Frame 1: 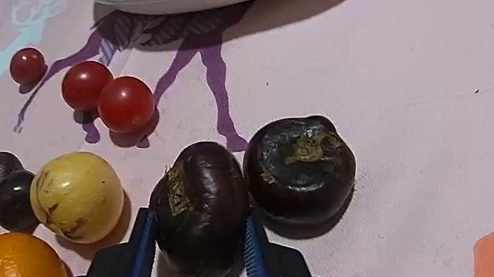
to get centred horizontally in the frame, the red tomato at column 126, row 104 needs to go right.
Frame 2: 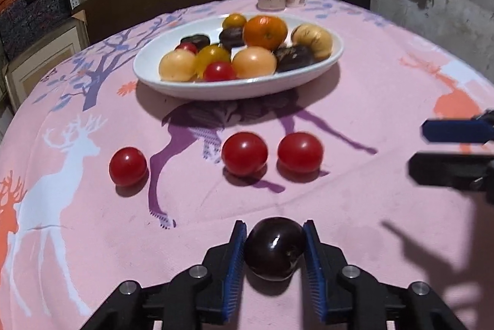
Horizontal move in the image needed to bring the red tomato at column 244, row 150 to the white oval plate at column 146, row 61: left.
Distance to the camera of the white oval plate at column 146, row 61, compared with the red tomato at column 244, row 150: farther.
